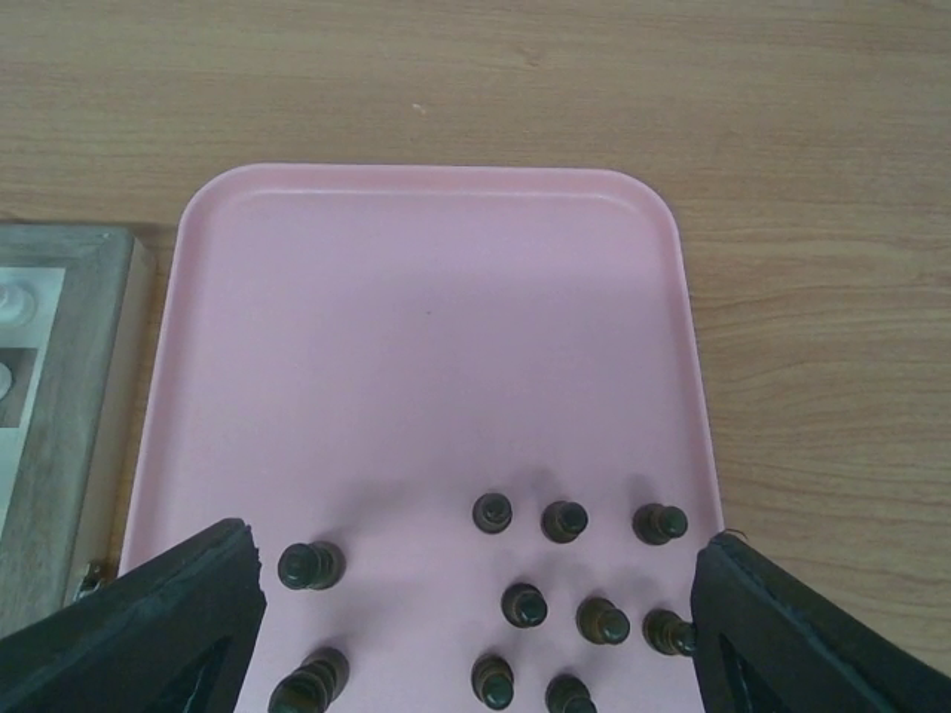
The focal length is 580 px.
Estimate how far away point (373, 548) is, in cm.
22.2
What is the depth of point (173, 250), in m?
0.260
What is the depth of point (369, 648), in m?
0.210
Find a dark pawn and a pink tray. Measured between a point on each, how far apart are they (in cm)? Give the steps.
Dark pawn: at (315, 565), depth ~ 17.7 cm
Pink tray: at (394, 342), depth ~ 25.0 cm
Offset across the image ~ 7.1 cm
Depth offset = 25.0 - 17.7 = 7.3 cm
Distance = sqrt(offset across the image**2 + depth offset**2) = sqrt(7.1**2 + 7.3**2) = 10.2 cm
